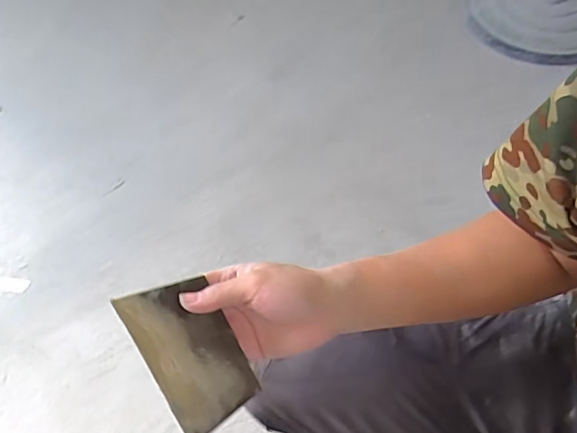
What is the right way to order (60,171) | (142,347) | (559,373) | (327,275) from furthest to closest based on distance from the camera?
(60,171)
(559,373)
(327,275)
(142,347)

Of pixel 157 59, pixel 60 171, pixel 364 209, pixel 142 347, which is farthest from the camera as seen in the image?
pixel 157 59

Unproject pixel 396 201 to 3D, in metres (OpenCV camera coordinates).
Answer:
(0.240, -0.032, 1.016)

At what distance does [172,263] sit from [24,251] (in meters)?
0.344

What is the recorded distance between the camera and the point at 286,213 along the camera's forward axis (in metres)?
1.031

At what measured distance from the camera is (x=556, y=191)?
1.090 feet

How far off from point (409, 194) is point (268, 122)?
383mm

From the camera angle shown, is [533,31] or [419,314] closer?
[419,314]

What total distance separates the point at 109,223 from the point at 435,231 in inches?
27.72

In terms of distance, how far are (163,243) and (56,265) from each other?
234 mm

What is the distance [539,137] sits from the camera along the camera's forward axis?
33.8cm

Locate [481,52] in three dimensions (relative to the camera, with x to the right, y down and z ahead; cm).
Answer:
(48.2, -40.8, 116.2)

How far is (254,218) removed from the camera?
40.27 inches

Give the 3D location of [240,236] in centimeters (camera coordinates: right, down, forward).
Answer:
(-10.4, 4.4, 98.3)

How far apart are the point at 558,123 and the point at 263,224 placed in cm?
73.2

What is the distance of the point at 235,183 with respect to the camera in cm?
106.3

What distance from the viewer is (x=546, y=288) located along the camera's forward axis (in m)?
0.412

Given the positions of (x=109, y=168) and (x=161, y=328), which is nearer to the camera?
(x=161, y=328)

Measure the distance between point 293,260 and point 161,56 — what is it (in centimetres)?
86.8

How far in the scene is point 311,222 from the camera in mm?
999

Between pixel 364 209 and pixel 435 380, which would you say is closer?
pixel 435 380

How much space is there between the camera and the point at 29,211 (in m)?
1.070

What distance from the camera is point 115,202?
1.036 m
